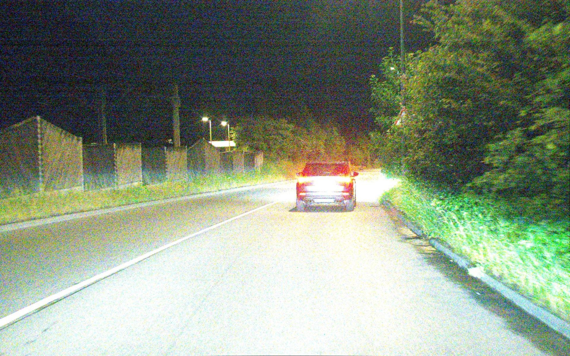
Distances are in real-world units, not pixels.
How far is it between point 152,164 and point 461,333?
32.1 meters

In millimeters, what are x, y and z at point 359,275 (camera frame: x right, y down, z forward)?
(1021, 1352, 13680)

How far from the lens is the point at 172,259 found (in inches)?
616

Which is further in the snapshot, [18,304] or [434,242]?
[434,242]

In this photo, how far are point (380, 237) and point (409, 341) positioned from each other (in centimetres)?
1184

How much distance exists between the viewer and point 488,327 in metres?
9.50

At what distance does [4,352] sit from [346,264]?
792 centimetres

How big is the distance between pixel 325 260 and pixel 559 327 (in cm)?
679

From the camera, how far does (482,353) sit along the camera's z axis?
816 centimetres

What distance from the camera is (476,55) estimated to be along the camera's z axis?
15.2m

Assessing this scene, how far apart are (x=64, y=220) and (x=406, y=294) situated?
15847 millimetres

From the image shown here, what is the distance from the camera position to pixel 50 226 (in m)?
24.4

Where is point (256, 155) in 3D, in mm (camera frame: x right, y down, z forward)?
(-1718, -1165, 64886)

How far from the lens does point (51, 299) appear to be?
36.5 feet

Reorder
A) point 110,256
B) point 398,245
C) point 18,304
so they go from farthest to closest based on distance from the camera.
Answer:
1. point 398,245
2. point 110,256
3. point 18,304

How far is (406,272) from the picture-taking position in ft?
46.4

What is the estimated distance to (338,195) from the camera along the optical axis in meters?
30.3

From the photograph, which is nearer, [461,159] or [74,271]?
[74,271]

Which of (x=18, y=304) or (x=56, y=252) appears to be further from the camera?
(x=56, y=252)

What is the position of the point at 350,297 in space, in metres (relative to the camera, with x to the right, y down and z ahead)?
(0.75, 1.38, 11.47)

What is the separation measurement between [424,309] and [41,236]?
472 inches

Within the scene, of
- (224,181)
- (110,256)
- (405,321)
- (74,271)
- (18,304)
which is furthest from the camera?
(224,181)

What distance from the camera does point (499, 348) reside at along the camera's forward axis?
8.43 meters
